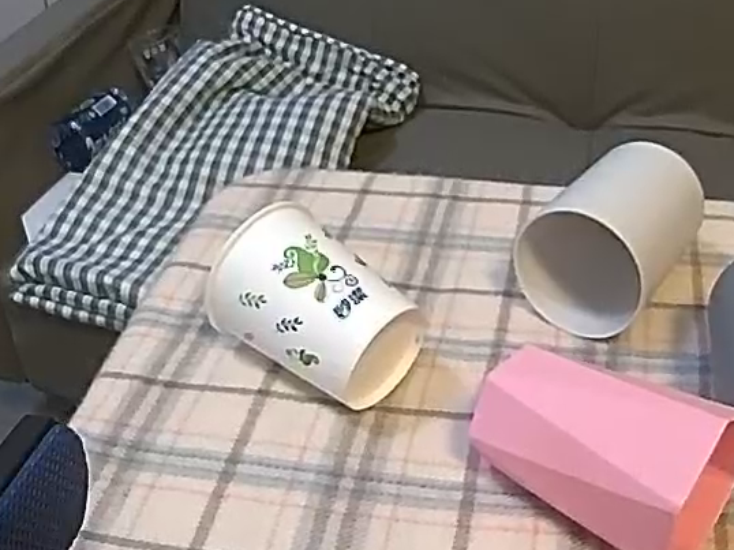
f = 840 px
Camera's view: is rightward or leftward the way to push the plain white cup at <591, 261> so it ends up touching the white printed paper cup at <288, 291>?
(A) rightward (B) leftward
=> (B)
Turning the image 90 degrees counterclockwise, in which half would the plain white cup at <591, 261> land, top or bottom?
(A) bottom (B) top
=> (B)
